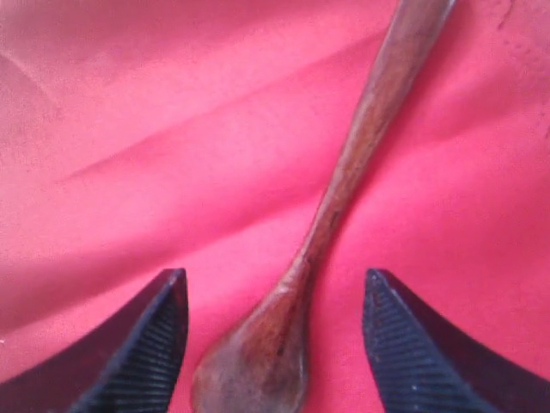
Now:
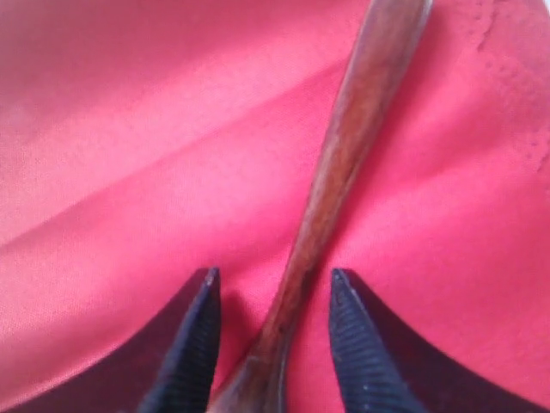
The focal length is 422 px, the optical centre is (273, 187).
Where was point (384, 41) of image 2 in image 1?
[418, 16]
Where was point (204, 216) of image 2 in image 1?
[251, 158]
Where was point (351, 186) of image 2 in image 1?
[379, 140]
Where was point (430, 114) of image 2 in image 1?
[451, 83]
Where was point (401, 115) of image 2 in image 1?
[427, 82]
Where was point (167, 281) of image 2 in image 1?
[214, 213]
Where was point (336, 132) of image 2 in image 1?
[371, 91]
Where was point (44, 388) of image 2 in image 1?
[99, 299]
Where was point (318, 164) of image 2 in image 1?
[352, 120]
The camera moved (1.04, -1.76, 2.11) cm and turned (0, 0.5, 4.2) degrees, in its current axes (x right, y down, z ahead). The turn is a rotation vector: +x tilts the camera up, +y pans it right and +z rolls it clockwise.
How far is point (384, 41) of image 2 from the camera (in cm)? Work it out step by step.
Same point in image 1: (418, 16)
Lens distortion: small
Corrected for the turn = (418, 16) rotated by (0, -0.5, -4.2) degrees = (401, 6)
Parallax in y = 6 - 41 = -35 px
Pixels from centre = 6 - 187 = -181 px
Depth = (focal length * move down - pixels from centre * move ahead) / parallax = (422 * (-1.76) - (-181) * 2.11) / (-35) = (-742.72 - (-381.91)) / (-35) = -360.81 / (-35) = 10.3 cm
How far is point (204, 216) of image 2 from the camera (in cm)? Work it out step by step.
Same point in image 1: (251, 158)
Lens distortion: small
Corrected for the turn = (251, 158) rotated by (0, -0.5, -4.2) degrees = (245, 160)
Parallax in y = 160 - 216 = -56 px
Pixels from centre = 160 - 187 = -27 px
Depth = (focal length * move down - pixels from centre * move ahead) / parallax = (422 * (-1.76) - (-27) * 2.11) / (-56) = (-742.72 - (-56.97)) / (-56) = -685.75 / (-56) = 12.2 cm
